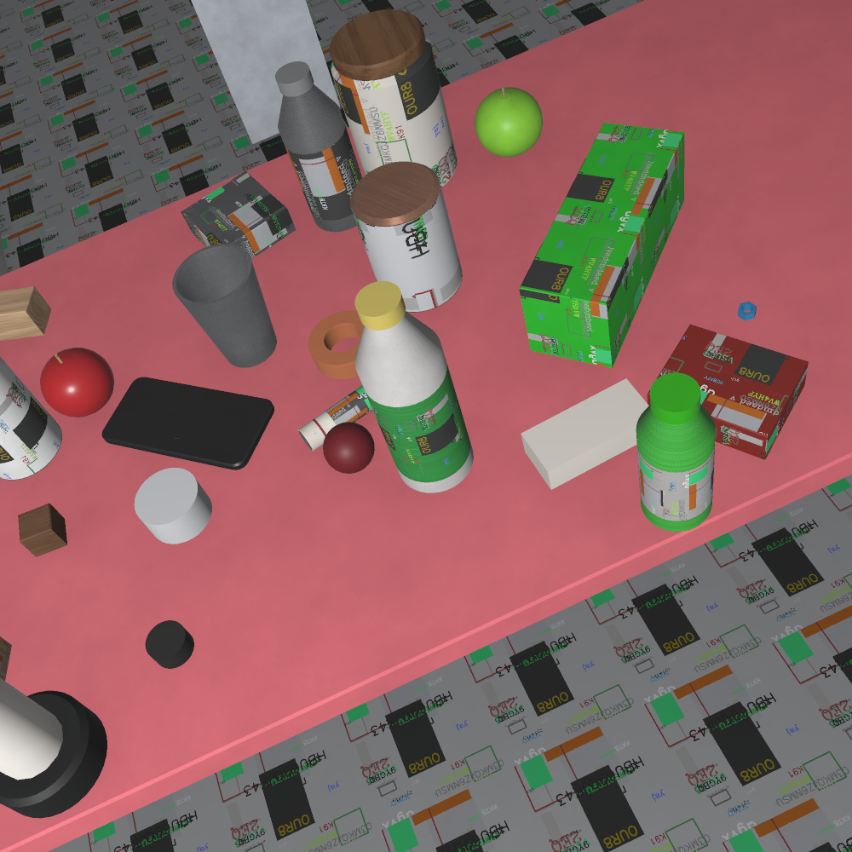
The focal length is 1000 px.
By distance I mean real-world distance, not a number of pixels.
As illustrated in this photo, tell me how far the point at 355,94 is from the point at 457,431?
329 mm

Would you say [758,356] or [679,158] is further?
[679,158]

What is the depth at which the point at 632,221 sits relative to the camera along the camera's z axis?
77.4 centimetres

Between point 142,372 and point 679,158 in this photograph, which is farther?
point 142,372

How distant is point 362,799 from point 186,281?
2.705 feet

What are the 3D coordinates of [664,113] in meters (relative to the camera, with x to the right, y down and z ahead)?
(0.226, -0.296, 0.952)

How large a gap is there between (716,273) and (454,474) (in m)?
0.28

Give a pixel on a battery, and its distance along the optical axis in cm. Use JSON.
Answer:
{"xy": [336, 417], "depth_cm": 79.4}

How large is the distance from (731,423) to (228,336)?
0.41 meters

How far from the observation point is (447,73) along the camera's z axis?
7.422 feet

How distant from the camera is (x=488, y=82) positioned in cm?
103.5

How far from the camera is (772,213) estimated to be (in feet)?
2.79

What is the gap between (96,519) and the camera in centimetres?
80.9

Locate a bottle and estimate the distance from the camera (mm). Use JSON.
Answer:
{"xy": [318, 147], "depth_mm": 871}

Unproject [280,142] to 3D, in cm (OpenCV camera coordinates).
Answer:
(-32.4, -63.3, 224.1)

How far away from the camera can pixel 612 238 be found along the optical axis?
30.21 inches

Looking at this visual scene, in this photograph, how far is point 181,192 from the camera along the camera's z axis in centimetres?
221.1

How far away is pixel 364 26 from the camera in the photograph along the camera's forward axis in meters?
0.87

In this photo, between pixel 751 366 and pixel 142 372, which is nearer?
pixel 751 366
